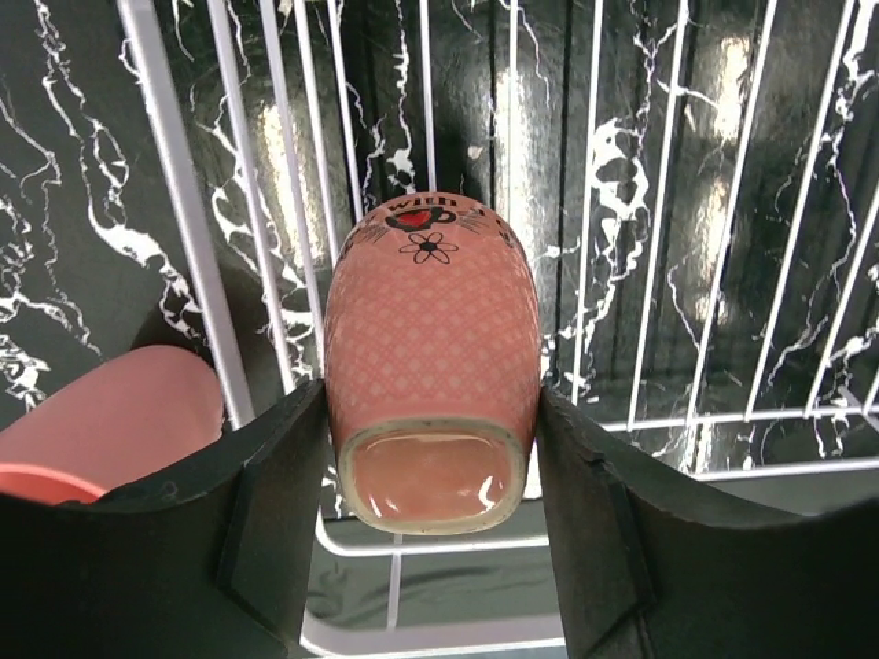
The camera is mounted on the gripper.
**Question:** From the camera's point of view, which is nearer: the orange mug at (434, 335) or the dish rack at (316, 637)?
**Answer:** the orange mug

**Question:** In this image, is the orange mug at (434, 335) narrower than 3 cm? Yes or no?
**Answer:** no

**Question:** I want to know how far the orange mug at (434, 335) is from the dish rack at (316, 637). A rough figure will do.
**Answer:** roughly 0.14 m

